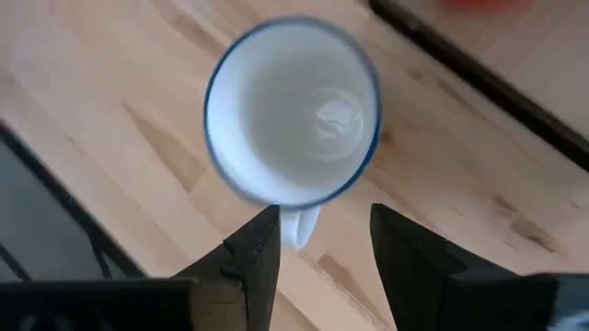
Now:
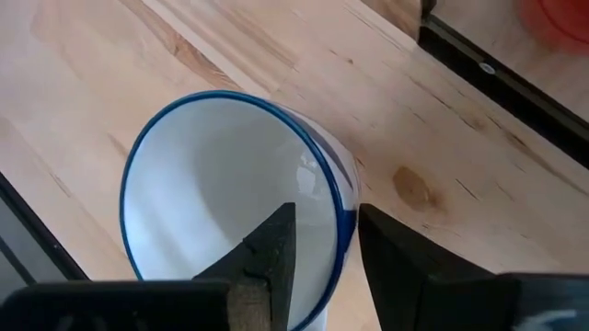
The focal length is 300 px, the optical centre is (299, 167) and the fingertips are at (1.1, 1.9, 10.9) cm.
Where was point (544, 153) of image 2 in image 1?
[464, 94]
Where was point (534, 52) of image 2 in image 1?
[438, 12]
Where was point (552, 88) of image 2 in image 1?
[454, 36]
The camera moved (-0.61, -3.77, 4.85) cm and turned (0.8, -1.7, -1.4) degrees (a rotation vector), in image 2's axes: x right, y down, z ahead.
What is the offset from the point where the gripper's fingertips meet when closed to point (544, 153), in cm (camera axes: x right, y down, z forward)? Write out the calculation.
Same point in image 1: (464, 94)
Lens distortion: small
Without the rotation = (464, 94) rotated by (-0.8, 1.7, 1.4) degrees = (477, 101)
Shift in x = 477 − 544 = -67 px
Pixels from centre = 477 − 299 = 178 px
Depth = (focal length × move right − pixels from centre × move ahead) / shift = (300 × (-0.61) − 178 × 4.85) / (-67) = (-183 − 863.3) / (-67) = -1046.3 / (-67) = 15.6 cm
Right of the camera ≈ 12.9 cm
Down from the camera ≈ -0.8 cm
Offset = (right, down, depth) − fingertips = (12.9, -0.8, 15.6) − (1.1, 1.9, 10.9) = (11.8, -2.7, 4.7) cm
Between the fingers? no
